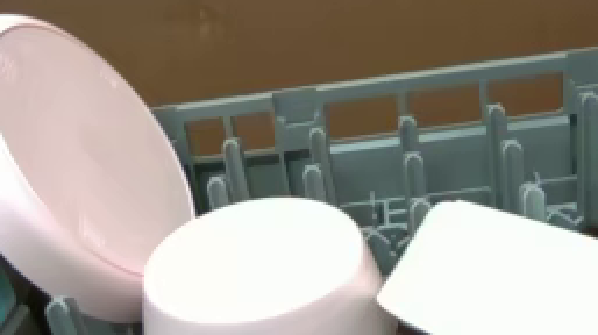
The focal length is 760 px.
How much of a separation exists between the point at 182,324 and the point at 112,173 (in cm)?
13.2

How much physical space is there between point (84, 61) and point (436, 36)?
27.7 cm

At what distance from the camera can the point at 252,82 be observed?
2.021 ft

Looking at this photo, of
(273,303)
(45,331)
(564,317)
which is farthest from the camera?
(45,331)

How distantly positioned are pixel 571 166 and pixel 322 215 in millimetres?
220

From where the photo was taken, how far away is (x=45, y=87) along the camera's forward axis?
392 mm

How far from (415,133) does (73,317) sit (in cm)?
25.7

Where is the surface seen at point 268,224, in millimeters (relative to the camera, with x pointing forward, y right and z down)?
(351, -14, 27)

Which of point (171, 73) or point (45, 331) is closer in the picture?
point (45, 331)

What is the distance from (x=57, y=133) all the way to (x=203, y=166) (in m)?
0.17

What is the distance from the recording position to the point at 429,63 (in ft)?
1.96

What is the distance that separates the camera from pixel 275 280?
0.31m

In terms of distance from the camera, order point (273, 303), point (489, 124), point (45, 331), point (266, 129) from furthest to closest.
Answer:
point (266, 129) > point (489, 124) > point (45, 331) > point (273, 303)

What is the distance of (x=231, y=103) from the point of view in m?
0.51

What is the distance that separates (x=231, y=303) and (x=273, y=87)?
33.6 cm

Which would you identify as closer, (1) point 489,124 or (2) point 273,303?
(2) point 273,303

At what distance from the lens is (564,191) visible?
49.5cm

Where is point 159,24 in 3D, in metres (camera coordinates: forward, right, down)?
(0.603, -0.110, -0.113)

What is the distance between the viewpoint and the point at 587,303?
9.77 inches

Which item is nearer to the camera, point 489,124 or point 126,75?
point 489,124

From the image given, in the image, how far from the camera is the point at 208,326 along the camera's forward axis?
29.6cm

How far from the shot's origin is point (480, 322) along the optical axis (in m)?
0.25

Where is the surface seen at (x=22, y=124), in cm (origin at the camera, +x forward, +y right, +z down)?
(35.8, -13.1, -2.0)
